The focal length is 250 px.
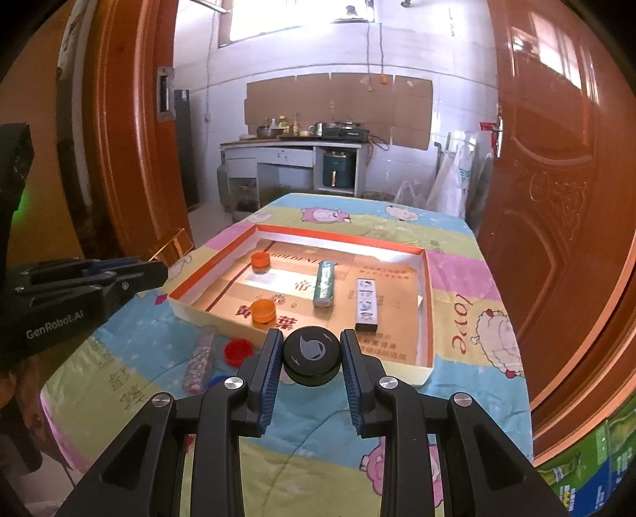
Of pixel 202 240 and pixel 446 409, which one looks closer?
pixel 446 409

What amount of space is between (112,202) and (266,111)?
2.332m

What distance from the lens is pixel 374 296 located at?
0.949 ft

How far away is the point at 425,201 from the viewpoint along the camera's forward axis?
1538 mm

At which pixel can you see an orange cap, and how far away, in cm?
[260, 261], 36.3 cm

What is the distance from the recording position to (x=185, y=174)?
7.970ft

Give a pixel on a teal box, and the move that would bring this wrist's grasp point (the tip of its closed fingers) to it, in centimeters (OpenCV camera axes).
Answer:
(324,283), offset (1.3, -2.2, 18.2)

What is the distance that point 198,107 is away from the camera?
2210 millimetres

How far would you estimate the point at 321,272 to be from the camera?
0.333m

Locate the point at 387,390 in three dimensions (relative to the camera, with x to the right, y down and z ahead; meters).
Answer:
(0.023, 0.037, 0.069)

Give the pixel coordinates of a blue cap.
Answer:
[214, 380]

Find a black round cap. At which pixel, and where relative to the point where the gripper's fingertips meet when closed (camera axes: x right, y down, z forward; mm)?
(311, 353), offset (-2, 2, -17)

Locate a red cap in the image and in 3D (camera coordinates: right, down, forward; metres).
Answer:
(238,351), at (-0.076, 0.080, 0.230)

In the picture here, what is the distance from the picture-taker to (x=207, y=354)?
8.45 inches

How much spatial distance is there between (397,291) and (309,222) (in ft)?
0.910

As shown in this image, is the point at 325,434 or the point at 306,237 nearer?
the point at 325,434

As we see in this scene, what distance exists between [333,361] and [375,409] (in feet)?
0.146

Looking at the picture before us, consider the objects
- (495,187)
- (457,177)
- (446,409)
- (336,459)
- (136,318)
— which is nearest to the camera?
(446,409)

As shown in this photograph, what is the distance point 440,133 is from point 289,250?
6.589ft

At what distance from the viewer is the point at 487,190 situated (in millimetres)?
1235

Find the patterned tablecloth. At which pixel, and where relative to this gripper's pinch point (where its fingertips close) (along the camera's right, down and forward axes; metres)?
(474, 378), offset (0.167, 0.074, 0.069)

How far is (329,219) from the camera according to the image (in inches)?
21.46

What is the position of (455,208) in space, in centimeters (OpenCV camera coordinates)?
(84.9, -37.9, 125.7)
